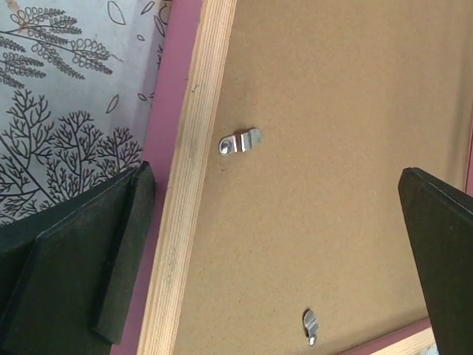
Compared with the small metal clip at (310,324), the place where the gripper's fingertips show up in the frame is higher.
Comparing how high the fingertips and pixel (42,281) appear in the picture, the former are higher.
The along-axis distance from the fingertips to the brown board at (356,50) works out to 0.108 m.
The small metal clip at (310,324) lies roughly 0.126 m from the fingertips.
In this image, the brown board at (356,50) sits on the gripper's right.
